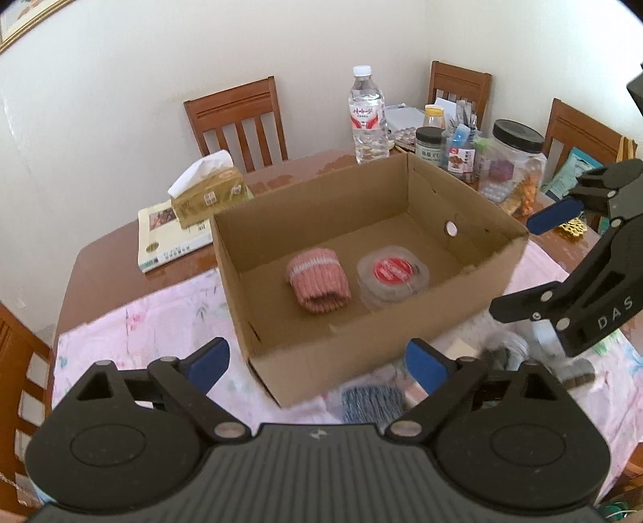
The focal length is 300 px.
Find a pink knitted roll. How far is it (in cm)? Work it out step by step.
Pixel: (319, 281)
Edges: (294, 292), (343, 270)
Size in pixels = sqrt((343 - 294)**2 + (292 - 270)**2) = 54 px
Real size ~ 6.4 cm
Depth = focal length * real size / size in pixels = 300 * 6.4 / 54 = 35.6 cm
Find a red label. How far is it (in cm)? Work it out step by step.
Pixel: (392, 276)
Edges: (373, 271), (414, 271)
Size in pixels = 414 - 373 = 41 px
Real size ~ 4.6 cm
Depth = focal length * real size / size in pixels = 300 * 4.6 / 41 = 33.7 cm
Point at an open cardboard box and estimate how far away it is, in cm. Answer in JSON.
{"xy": [361, 354], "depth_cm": 24.2}
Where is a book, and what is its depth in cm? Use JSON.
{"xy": [160, 243], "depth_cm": 47.0}
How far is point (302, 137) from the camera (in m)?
1.31
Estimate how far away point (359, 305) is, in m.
0.35
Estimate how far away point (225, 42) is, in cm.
90.5
